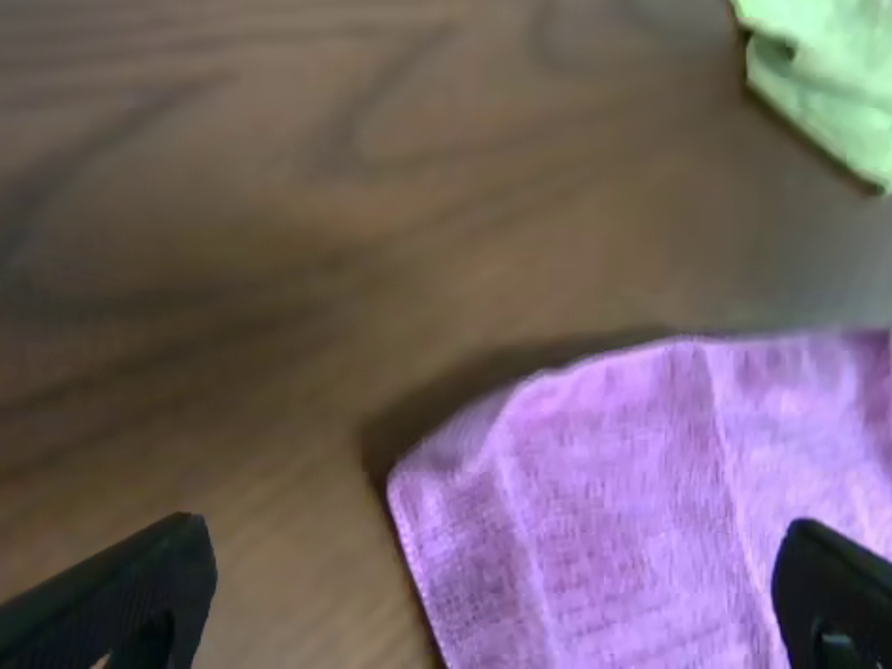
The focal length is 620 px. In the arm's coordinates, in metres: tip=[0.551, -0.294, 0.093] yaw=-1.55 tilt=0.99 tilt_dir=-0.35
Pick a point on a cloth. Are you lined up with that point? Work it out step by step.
Cloth: at (599, 499)
Spot straight below the gripper: (314, 574)
Offset right in the picture ≈ 0.102 m
Offset up in the picture ≈ 0.029 m
Picture right, in the arm's axes = (cos(yaw), sin(yaw)) = (cos(-1.55), sin(-1.55)) = (0.021, -1.000)
Picture up, in the arm's axes = (-sin(yaw), cos(yaw)) = (1.000, 0.021)
Move = offset right · picture right + offset up · picture up = 0.102 · (0.021, -1.000) + 0.029 · (1.000, 0.021) = (0.031, -0.101) m
Target = tip + move = (0.551, -0.294) + (0.031, -0.101) = (0.582, -0.395) m
Distance to move = √(0.031² + (-0.101)²) = 0.106 m
Lined up (within 0.02 m)? 0.106 ≥ 0.02, so no
